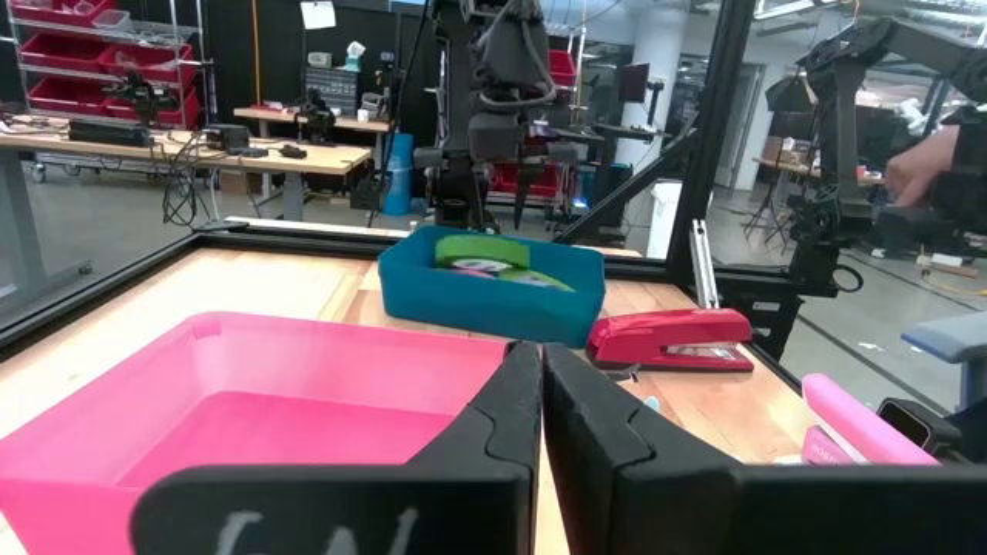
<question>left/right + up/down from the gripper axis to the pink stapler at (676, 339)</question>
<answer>It's 170 mm to the right and 173 mm down.</answer>
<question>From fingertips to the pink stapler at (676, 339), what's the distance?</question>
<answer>Around 434 mm, I'd say.</answer>
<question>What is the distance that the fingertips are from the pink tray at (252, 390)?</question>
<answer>That's about 367 mm.</answer>
